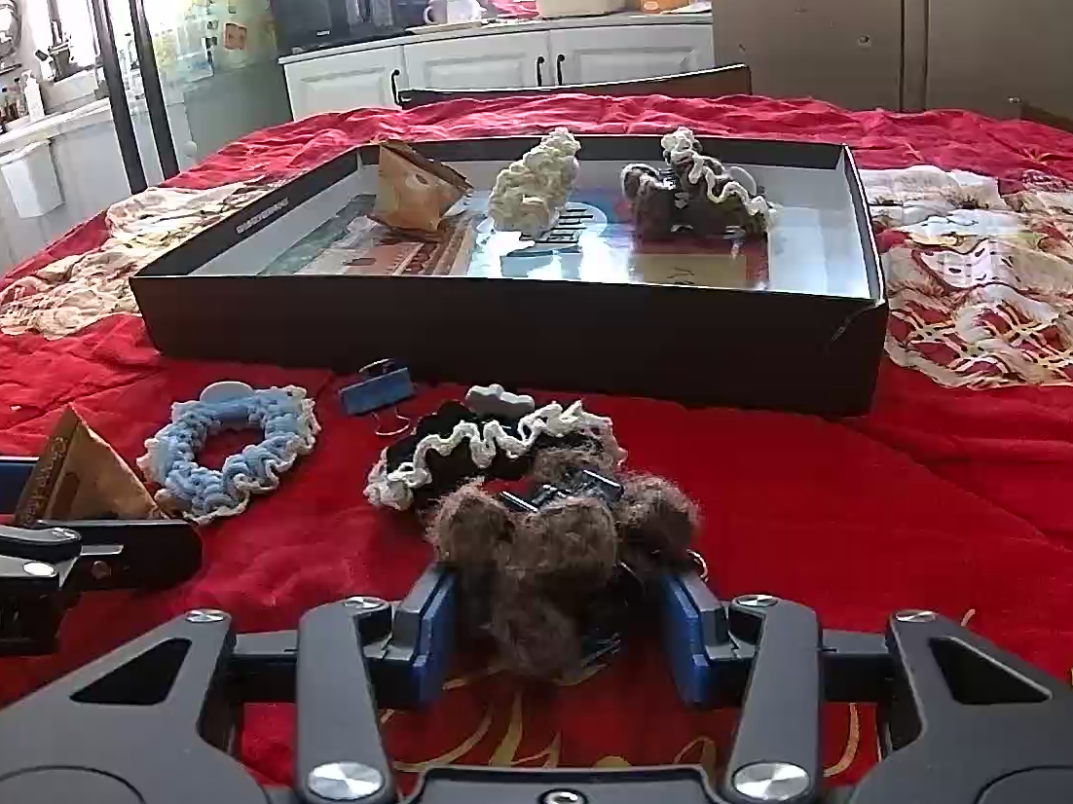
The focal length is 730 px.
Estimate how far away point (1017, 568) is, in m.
0.16
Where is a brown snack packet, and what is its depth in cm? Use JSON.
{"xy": [417, 187], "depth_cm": 37.3}
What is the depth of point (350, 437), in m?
0.24
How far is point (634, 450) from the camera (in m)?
0.22
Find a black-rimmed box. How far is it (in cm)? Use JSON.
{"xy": [773, 318], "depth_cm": 21.4}
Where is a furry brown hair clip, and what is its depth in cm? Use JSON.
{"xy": [557, 561], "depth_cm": 12.1}
